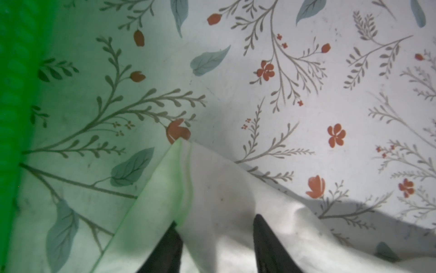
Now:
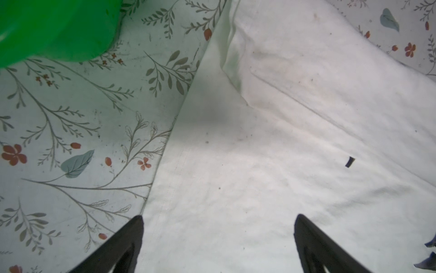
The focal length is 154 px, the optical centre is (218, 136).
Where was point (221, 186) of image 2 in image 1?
out of view
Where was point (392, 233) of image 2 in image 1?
out of view
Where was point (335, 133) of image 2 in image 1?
out of view
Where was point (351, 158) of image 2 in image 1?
out of view
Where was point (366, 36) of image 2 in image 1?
out of view
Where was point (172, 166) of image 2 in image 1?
out of view
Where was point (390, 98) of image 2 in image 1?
out of view
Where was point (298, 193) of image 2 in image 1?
out of view
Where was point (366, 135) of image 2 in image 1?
out of view
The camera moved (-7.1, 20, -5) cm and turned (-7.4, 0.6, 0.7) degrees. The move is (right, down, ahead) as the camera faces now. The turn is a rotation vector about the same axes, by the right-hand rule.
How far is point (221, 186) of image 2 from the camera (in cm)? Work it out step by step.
In image 1: out of view, so can't triangulate
Depth ≈ 16.6 cm
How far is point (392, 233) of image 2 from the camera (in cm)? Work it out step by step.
In image 1: out of view, so can't triangulate
Depth ≈ 20.6 cm
